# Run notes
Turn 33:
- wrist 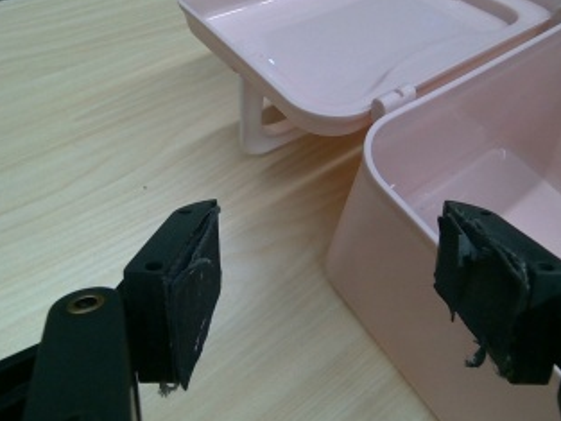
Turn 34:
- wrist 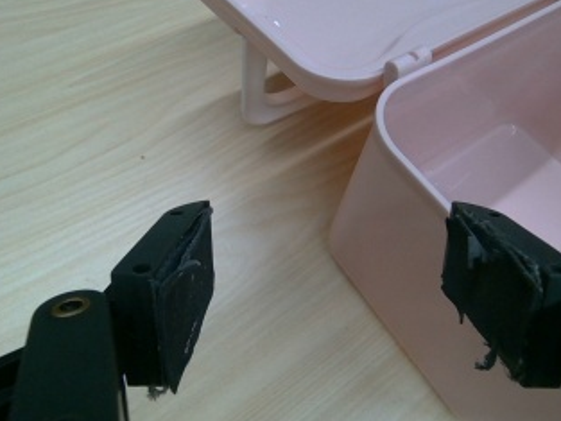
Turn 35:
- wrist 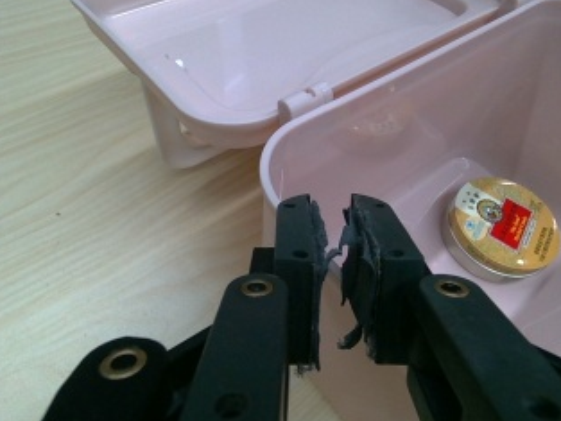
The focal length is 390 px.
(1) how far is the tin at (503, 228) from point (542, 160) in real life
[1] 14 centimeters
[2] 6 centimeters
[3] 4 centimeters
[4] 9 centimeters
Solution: [2]
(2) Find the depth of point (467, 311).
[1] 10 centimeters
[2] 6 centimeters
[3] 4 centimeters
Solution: [2]
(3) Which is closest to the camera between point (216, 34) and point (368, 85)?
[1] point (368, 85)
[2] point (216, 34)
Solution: [1]
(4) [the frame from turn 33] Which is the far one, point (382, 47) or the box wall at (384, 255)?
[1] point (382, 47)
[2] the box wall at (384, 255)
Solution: [1]
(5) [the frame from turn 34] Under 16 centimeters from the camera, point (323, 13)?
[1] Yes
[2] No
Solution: [2]
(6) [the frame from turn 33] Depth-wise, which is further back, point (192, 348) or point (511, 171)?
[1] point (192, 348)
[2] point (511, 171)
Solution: [2]
